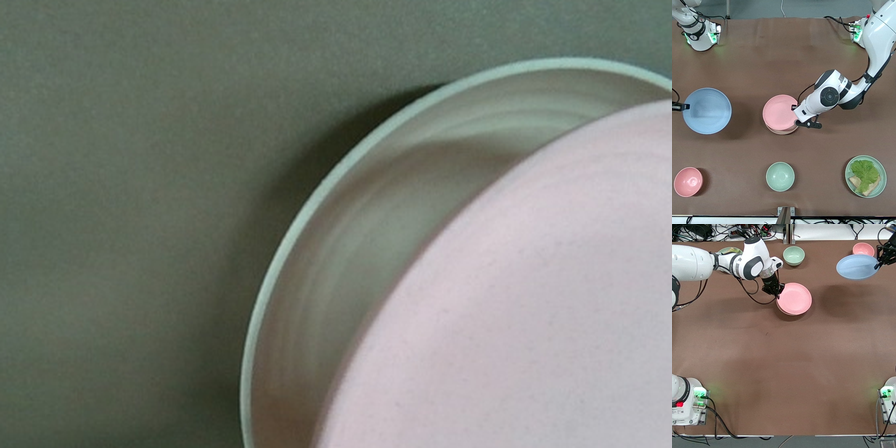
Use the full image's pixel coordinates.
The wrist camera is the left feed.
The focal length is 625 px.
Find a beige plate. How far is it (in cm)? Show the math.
Position in the image: (341, 295)
Endpoints: (239, 403), (589, 58)
Span in the image = sqrt((589 - 239)^2 + (403 - 58)^2) = 491 px
Real span: about 14.9 cm
Distance = focal length * real span / span in the image = 625 * 14.9 / 491 = 19.0 cm
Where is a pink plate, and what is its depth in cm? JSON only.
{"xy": [598, 392], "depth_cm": 18.7}
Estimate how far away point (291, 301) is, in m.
0.192
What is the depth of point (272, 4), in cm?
17.2
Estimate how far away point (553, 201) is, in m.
0.152
